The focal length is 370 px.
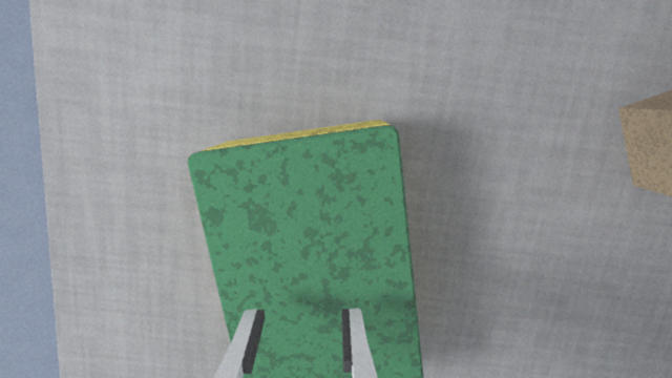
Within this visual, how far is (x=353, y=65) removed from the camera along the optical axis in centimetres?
14.9

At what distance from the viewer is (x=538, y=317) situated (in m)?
0.17

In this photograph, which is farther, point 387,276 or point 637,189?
point 637,189

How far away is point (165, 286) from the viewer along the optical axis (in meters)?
0.17

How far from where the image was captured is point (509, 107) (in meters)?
0.15

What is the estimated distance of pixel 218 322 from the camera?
17.9 cm

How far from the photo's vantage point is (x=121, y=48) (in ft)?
0.49

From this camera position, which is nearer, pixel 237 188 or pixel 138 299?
pixel 237 188

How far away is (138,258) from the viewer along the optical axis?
0.563 ft

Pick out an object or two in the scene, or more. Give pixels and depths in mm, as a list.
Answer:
- sponge (313,246): 127 mm

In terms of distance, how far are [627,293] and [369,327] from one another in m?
0.13

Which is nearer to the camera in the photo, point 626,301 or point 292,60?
point 292,60

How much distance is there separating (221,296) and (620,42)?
182 millimetres

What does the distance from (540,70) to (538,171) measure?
42 millimetres

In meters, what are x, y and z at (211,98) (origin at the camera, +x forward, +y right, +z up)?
(0.154, -0.052, 0.038)

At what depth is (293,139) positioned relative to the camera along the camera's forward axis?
120 millimetres

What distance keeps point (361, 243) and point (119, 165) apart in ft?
0.37

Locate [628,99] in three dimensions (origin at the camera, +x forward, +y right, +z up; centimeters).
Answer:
(15.1, 12.0, 3.7)
